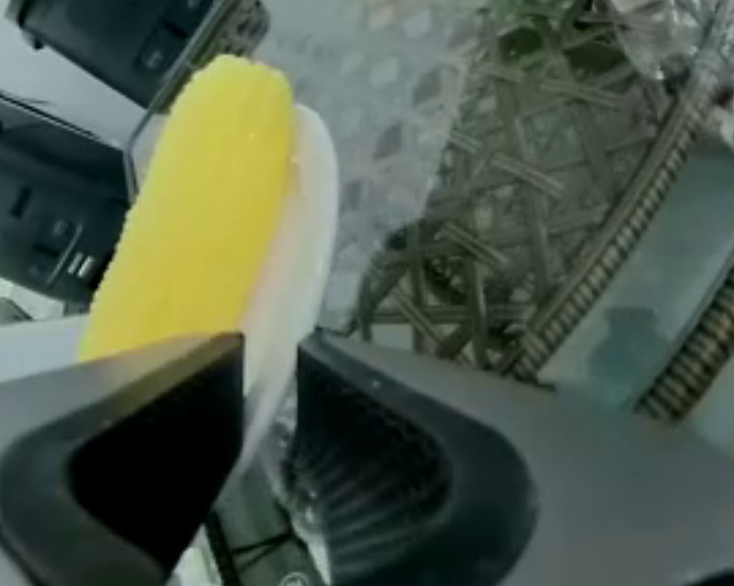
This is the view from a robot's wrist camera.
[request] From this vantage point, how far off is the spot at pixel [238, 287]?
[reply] 12.7 cm or so.
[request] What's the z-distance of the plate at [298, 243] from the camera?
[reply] About 12.8 cm.
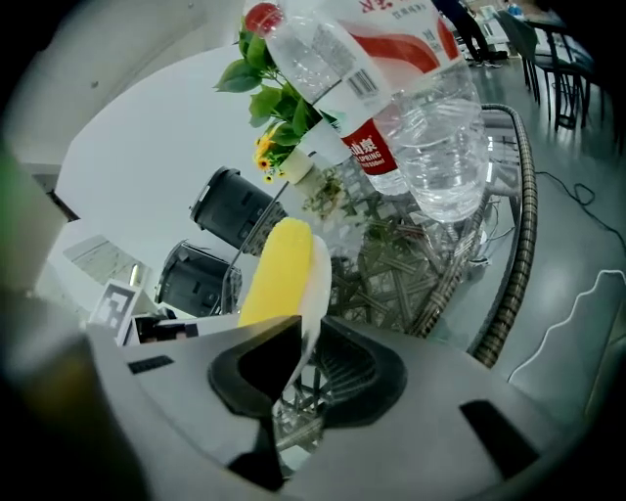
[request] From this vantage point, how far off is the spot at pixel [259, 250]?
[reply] 40.6 cm or so.
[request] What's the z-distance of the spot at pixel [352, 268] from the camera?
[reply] About 16.5 cm.
